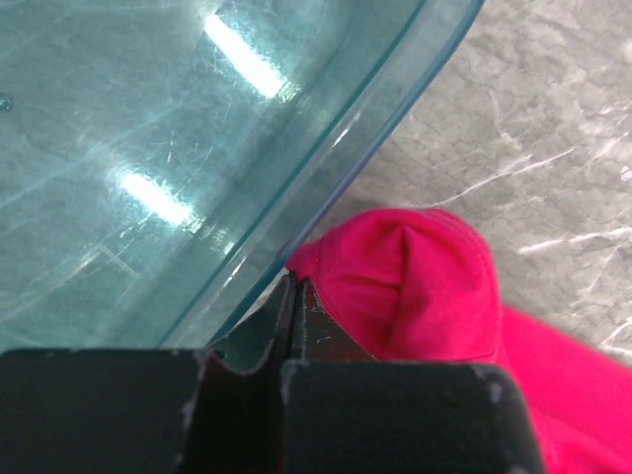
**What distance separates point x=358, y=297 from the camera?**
15.8 centimeters

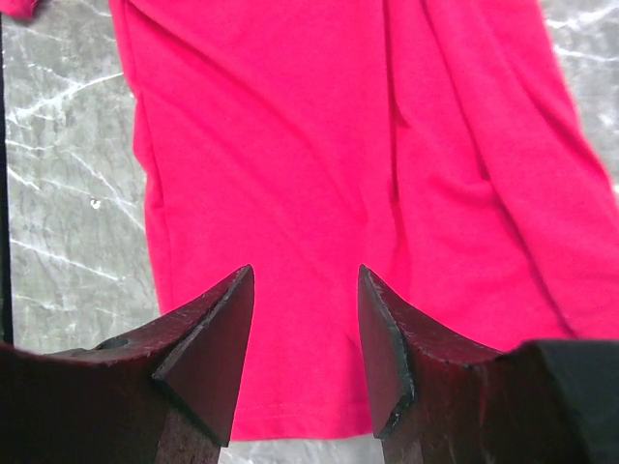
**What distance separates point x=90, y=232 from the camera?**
27.2 centimeters

